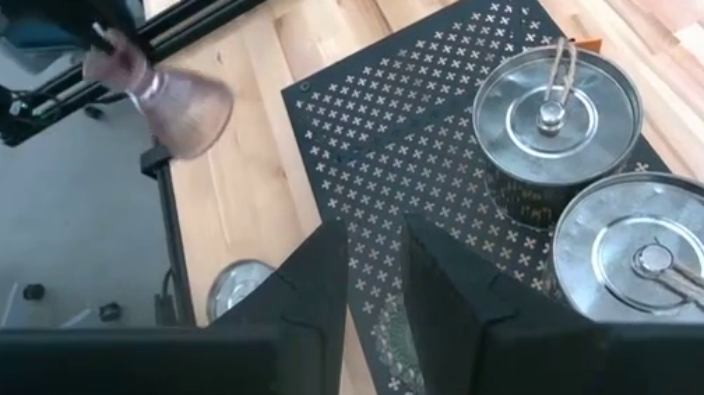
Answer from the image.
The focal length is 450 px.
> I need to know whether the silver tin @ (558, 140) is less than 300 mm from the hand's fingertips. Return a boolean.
True
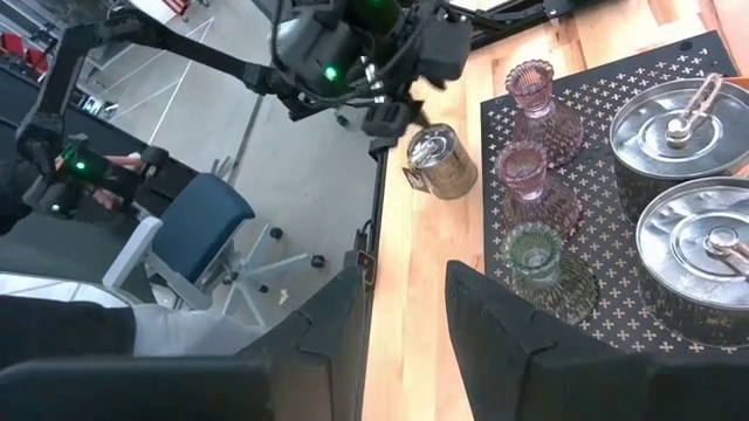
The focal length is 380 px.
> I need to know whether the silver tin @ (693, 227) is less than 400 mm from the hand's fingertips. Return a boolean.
True
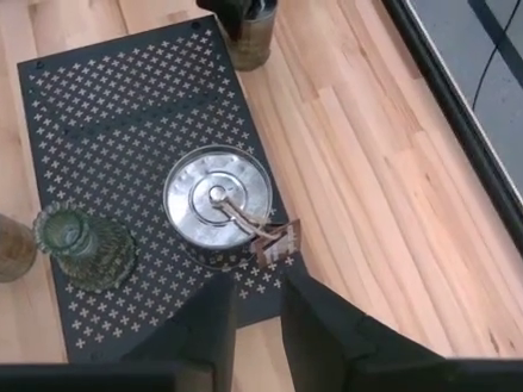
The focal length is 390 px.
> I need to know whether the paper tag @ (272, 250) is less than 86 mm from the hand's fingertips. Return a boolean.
False
